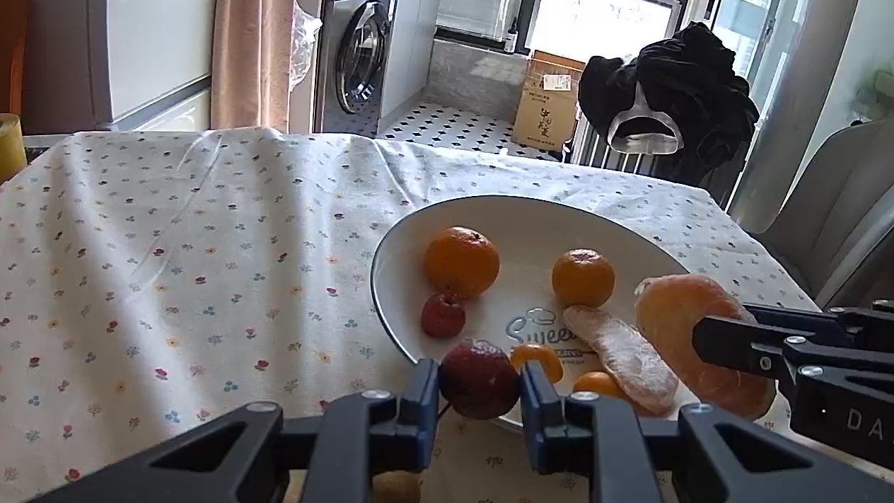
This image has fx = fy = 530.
Q1. Horizontal direction for moving the peeled citrus segment to the dark red fruit at (482, 379)? (left/right)
A1. left

Q2. If the white plate at (411, 229) were picked up and set down at the peeled citrus segment, which way would it have moved across the image: left or right?
A2. right

Q3. To drag the white plate at (411, 229) across to the small red fruit at (444, 315), does it go up or down in the image?
A3. down

Q4. Relative to the camera, is the peeled citrus segment closer or farther than the dark red fruit at (482, 379)?
A4. farther

Q5. Moving the small red fruit at (444, 315) horizontally to reach the peeled citrus segment: right or left?
A5. right

Q6. In the picture, does the path from the dark red fruit at (482, 379) to the white plate at (411, 229) go down or up?
A6. up

